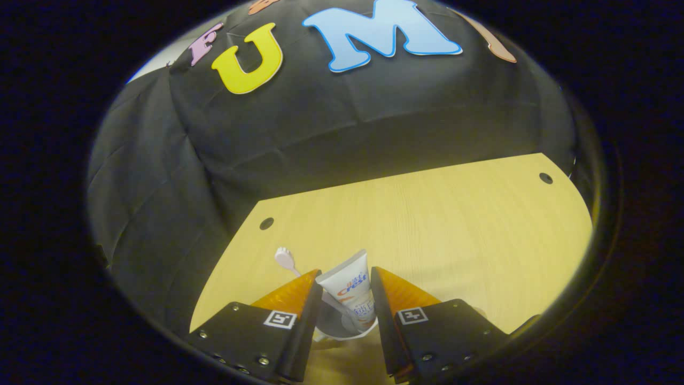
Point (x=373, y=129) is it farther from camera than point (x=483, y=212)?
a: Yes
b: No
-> a
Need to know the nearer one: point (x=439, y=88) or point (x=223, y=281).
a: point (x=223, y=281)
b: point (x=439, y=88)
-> b
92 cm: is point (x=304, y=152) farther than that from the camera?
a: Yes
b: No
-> b
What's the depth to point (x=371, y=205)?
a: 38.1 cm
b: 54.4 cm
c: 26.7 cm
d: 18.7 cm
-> a
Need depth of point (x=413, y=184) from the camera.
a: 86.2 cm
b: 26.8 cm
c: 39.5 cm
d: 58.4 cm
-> c
